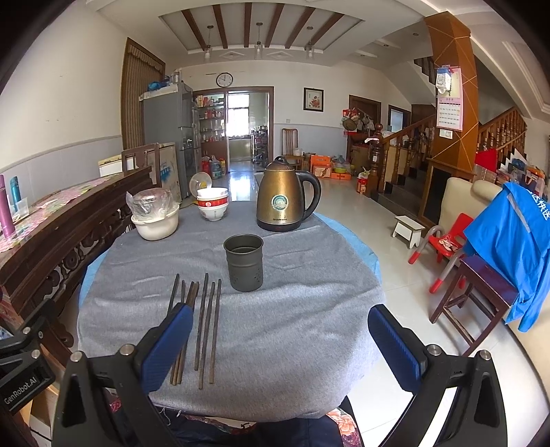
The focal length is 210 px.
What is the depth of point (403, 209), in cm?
240.8
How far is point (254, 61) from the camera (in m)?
3.352
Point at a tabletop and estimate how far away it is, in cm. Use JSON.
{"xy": [309, 309], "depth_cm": 40.0}
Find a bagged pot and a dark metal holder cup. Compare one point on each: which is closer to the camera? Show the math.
Bagged pot: pixel (153, 216), depth ≈ 58.3 cm
Dark metal holder cup: pixel (244, 263), depth ≈ 40.5 cm
Compare the depths: 40.5 < 58.3
Closer to the camera: dark metal holder cup
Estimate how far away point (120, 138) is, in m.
1.789
